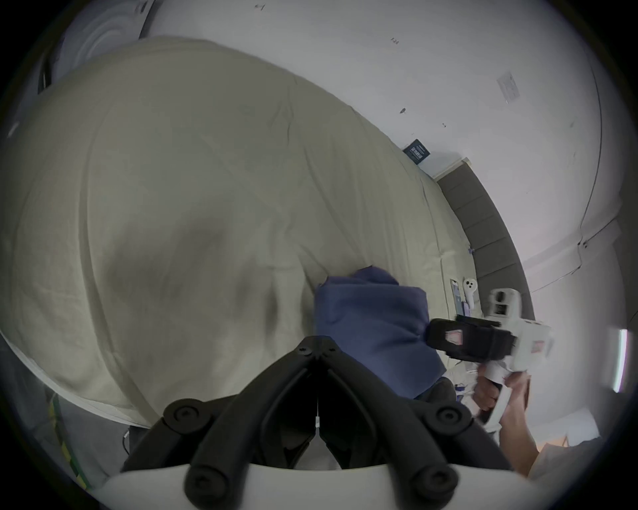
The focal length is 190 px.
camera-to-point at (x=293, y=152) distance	27cm.
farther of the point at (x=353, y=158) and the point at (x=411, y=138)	The point at (x=411, y=138).
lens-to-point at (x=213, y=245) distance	15cm.
